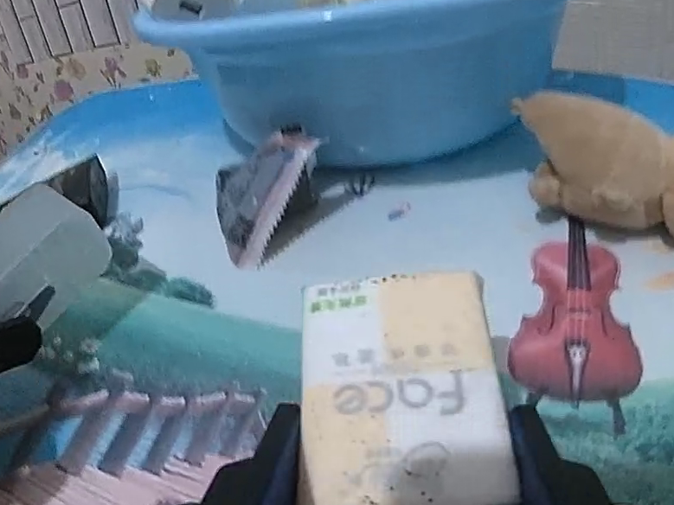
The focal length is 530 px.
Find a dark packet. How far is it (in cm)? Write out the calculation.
Position in the image: (266, 188)
Edge pixels: (223, 234), (313, 138)
Size in the image = sqrt((313 - 223)**2 + (234 - 138)**2) = 132 px
Real size ~ 5.6 cm
Depth = focal length * real size / size in the image = 530 * 5.6 / 132 = 22.5 cm
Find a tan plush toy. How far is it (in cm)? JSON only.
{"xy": [612, 169], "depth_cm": 18.4}
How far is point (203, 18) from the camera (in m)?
0.216
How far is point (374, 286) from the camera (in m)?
0.128
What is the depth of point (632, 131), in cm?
18.2
